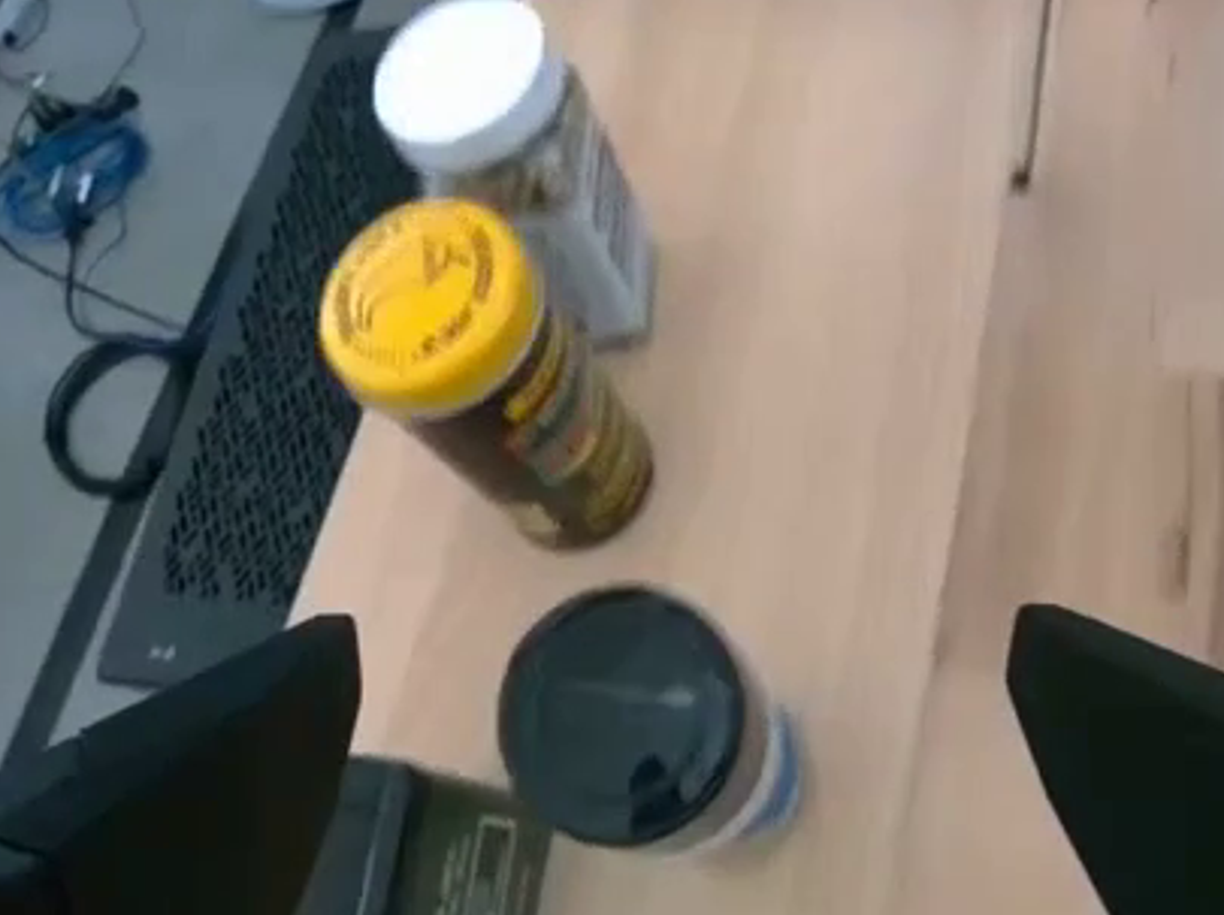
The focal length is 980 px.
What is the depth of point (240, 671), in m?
0.087
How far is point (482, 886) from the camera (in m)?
0.222
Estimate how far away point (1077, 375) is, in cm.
41.9
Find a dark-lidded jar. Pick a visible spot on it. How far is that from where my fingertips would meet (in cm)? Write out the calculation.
Where the fingertips would meet: pixel (703, 655), depth ≈ 11.0 cm
Dark-lidded jar: pixel (621, 720), depth ≈ 16.5 cm
Ahead = object depth - fingertip depth = 16.5 - 11.0 = 5.5 cm
Right of the fingertips ≈ -0.9 cm
Down from the fingertips ≈ 2.1 cm
Total distance = sqrt(ahead^2 + right^2 + down^2) = sqrt(5.5^2 + (-0.9)^2 + 2.1^2) = 6.0 cm
